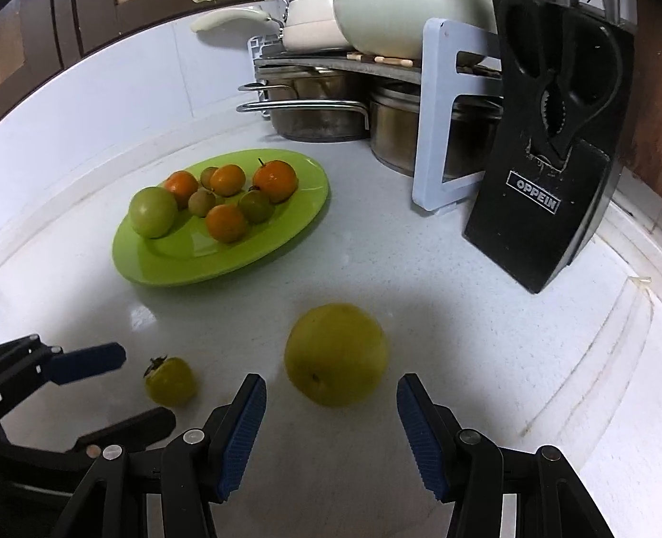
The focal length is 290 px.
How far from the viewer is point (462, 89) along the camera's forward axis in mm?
169

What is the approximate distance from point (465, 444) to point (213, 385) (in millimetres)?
140

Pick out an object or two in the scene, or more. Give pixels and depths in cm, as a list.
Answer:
- plate [175, 268]: 20.4 cm
- larger yellow round fruit [336, 355]: 11.8 cm

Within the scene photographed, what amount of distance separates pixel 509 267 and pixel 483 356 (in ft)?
0.27

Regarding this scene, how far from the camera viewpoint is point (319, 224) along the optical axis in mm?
251

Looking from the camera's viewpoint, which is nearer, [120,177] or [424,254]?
[424,254]

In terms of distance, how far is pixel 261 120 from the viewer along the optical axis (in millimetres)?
497

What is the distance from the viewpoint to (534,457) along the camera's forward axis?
0.06m

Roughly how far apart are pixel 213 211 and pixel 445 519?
0.26 m

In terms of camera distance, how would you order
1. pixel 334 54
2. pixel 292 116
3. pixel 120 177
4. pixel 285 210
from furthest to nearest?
pixel 120 177, pixel 292 116, pixel 334 54, pixel 285 210

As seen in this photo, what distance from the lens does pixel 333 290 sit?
198 millimetres

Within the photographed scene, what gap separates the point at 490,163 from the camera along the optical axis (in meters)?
0.18

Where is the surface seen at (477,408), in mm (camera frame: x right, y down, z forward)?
(81, 74, 133)

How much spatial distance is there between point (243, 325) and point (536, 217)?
210 millimetres

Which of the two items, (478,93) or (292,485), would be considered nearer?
(292,485)

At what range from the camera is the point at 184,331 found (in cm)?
18.1

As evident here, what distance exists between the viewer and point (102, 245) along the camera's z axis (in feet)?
0.88

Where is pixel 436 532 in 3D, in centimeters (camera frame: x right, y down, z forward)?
(5.0, 12.1, 8.9)
